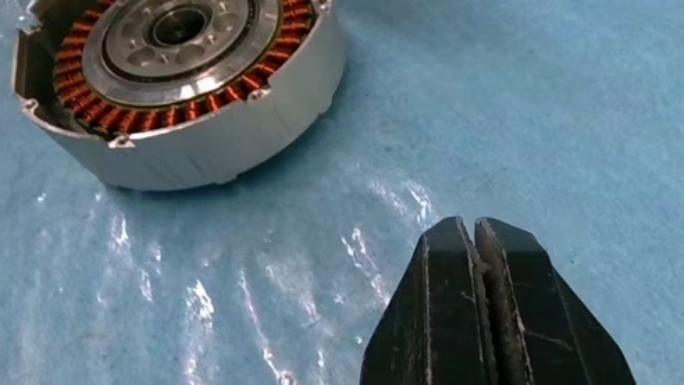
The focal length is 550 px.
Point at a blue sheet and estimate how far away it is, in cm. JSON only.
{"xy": [602, 38], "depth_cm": 17.7}
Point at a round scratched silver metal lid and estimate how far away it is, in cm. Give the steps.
Position in the image: (185, 31)
Edges: (84, 68), (279, 3)
Span in the image = sqrt((279 - 84)^2 + (68 - 3)^2) = 206 px
Real span ≈ 5.9 cm
Distance = focal length * real span / span in the image = 550 * 5.9 / 206 = 15.8 cm
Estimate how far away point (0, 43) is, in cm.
20.2
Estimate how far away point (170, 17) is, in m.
0.165
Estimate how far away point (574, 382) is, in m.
0.061
